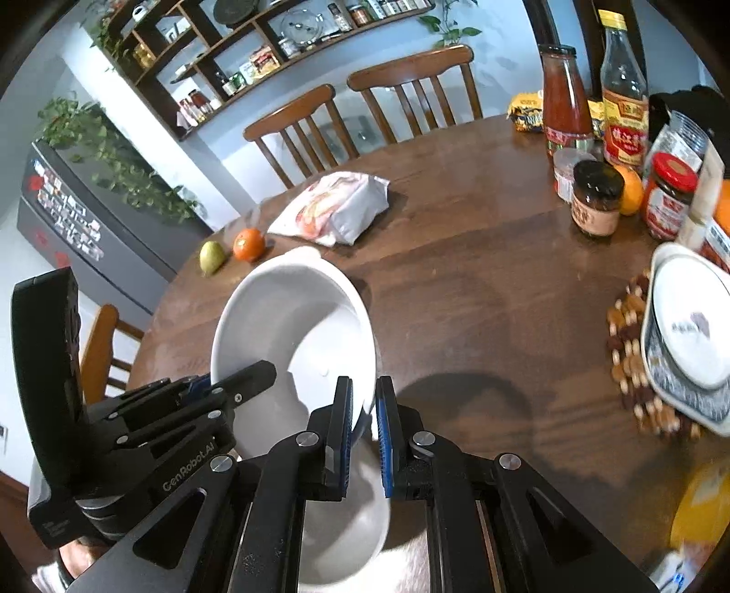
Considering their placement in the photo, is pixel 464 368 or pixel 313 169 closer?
pixel 464 368

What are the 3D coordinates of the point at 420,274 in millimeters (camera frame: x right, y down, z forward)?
(64, -41, 302)

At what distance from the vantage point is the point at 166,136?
2.999ft

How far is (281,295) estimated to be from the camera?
0.547ft

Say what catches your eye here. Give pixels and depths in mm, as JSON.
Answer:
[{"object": "large white bowl", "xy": [292, 319], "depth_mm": 180}]

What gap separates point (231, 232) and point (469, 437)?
0.666 m

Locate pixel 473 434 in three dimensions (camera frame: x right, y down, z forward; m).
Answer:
(0.087, 0.096, 0.195)

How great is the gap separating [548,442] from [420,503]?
110 millimetres

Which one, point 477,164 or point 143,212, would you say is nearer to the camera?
point 477,164

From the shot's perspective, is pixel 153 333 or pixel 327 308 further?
pixel 153 333

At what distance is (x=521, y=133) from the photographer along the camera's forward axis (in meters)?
0.371

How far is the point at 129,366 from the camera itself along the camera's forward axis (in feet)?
2.052

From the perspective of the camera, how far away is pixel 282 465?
2.62 inches

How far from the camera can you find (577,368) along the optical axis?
0.588ft

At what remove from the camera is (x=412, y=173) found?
0.421 meters

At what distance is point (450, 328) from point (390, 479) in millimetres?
201

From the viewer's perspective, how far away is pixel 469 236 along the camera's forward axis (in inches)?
11.82

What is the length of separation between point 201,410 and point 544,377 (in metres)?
0.240
